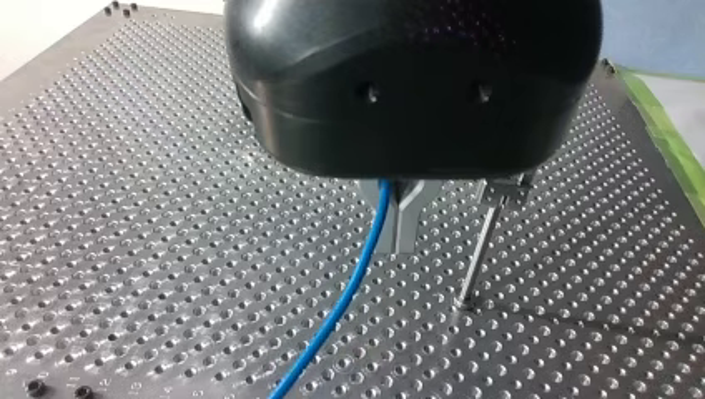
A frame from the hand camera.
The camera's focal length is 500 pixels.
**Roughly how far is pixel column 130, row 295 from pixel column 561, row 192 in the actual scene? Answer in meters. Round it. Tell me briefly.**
roughly 0.42 m

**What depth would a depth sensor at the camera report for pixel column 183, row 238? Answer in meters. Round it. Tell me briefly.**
Around 0.43 m.

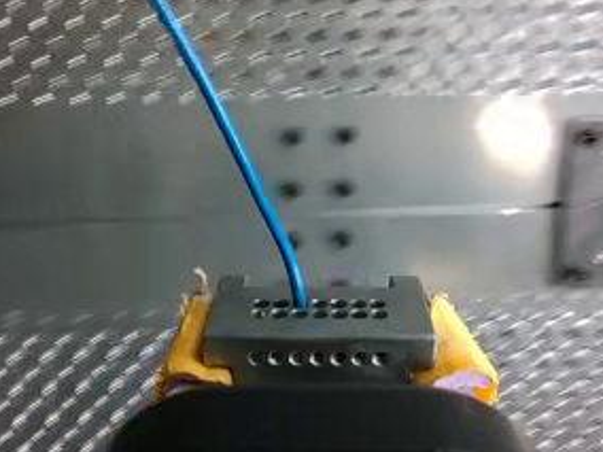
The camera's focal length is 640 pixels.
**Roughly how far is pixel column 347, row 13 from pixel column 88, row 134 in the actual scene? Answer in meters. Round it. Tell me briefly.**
roughly 0.16 m

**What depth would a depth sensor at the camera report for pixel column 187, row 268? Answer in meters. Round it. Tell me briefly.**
Around 0.38 m.

